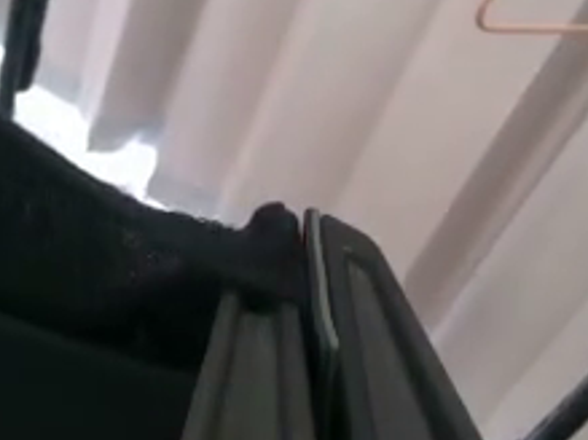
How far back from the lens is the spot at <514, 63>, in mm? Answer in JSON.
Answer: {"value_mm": 1097}
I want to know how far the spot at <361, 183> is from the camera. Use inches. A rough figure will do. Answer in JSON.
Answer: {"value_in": 52}
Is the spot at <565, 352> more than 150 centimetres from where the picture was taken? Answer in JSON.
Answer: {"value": false}
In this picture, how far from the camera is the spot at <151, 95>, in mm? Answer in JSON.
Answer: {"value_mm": 1538}
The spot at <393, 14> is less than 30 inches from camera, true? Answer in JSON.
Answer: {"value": false}
